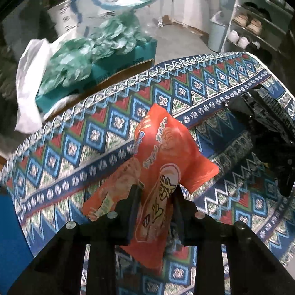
1. Between pixel 134,179 and pixel 228,167, how much farther out is the latter in centimeters? Roughly is fine.
5 centimetres.
2. Between pixel 131,175 and pixel 39,138, how much farther out is the latter in centimeters? Roughly is fine.
5 centimetres.
3. Between pixel 77,214 and pixel 66,117, how much farther out is the latter in centimeters? Roughly is fine.
4 centimetres.
4. Need depth of the patterned tablecloth @ 101,127 from the camera. Report lengths in centimeters. Roughly is fine.
18 centimetres.
